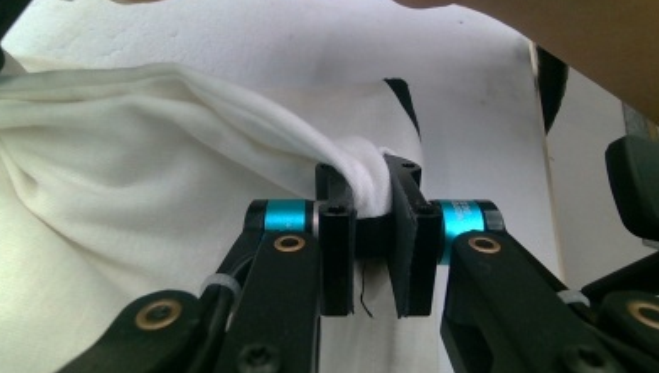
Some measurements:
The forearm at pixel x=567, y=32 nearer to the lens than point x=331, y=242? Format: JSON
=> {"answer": false}
